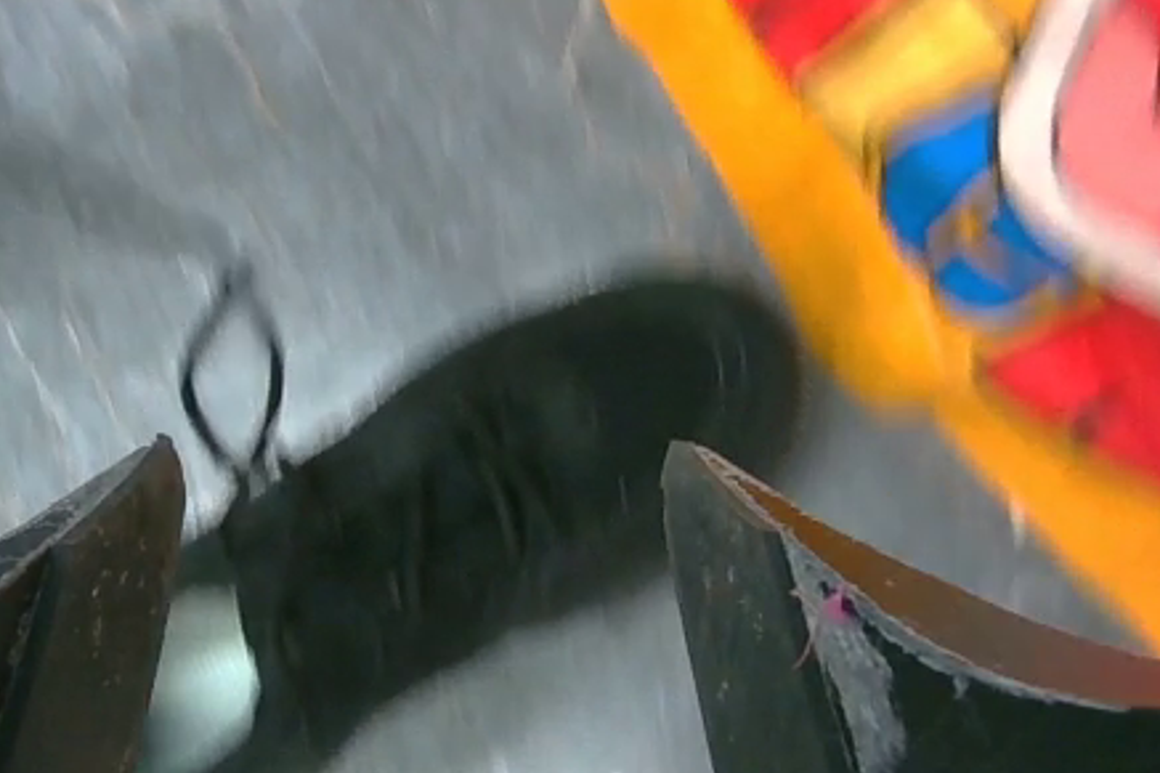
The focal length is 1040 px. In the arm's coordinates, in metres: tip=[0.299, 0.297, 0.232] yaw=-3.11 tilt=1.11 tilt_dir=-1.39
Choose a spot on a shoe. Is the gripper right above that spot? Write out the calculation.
Shoe: pixel (484, 506)
Where the gripper would land: (579, 518)
Gap right in the image ≈ -0.025 m
Gap up in the image ≈ 0.004 m
Image right, in the arm's axes = (cos(yaw), sin(yaw)) = (cos(-3.11), sin(-3.11)) = (-1.000, -0.032)
Image up, in the arm's axes = (-sin(yaw), cos(yaw)) = (0.032, -1.000)
Move = gap right · image right + gap up · image up = -0.025 · (-1.000, -0.032) + 0.004 · (0.032, -1.000) = (0.025, -0.003) m
New position = tip + move = (0.299, 0.297) + (0.025, -0.003) = (0.324, 0.294) m
Distance to move = √(0.025² + (-0.003)²) = 0.025 m
Lined up (within 0.02 m)? 0.025 ≥ 0.02, so no
